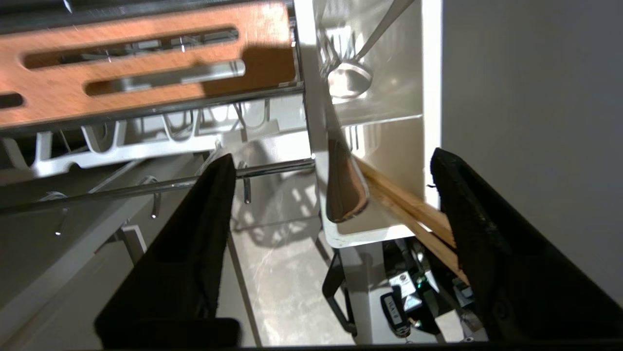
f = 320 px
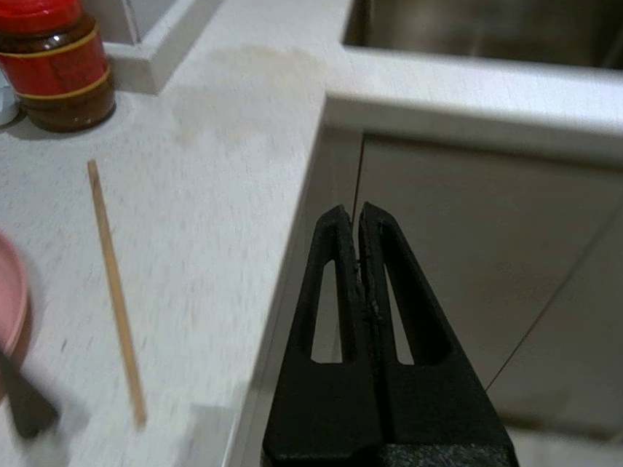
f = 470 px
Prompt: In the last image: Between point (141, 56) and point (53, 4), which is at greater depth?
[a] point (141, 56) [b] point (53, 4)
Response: [a] point (141, 56)

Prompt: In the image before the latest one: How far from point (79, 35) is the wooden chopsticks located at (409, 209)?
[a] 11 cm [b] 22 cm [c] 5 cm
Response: [b] 22 cm

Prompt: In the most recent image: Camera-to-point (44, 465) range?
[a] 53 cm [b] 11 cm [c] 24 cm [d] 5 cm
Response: [c] 24 cm

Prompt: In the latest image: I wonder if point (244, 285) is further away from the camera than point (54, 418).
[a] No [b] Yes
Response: [b] Yes

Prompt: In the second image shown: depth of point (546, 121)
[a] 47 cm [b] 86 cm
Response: [a] 47 cm

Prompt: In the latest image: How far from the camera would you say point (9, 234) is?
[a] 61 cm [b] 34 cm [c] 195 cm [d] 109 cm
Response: [b] 34 cm

